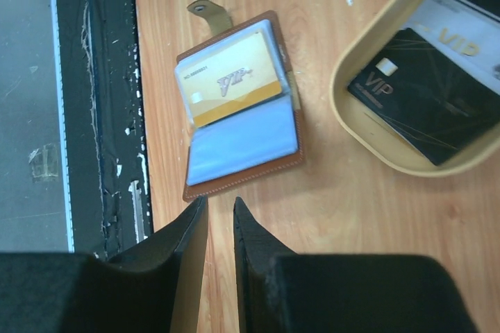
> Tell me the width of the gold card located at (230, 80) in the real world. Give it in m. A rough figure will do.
0.06 metres.
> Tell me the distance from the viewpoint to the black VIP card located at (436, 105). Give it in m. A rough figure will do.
0.20 metres.
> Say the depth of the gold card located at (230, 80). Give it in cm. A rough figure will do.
26 centimetres.
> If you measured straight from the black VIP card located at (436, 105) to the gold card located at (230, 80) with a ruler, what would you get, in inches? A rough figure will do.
6 inches.
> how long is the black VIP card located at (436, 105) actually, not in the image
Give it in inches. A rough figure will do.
3 inches.
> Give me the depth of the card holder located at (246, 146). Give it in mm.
230 millimetres.
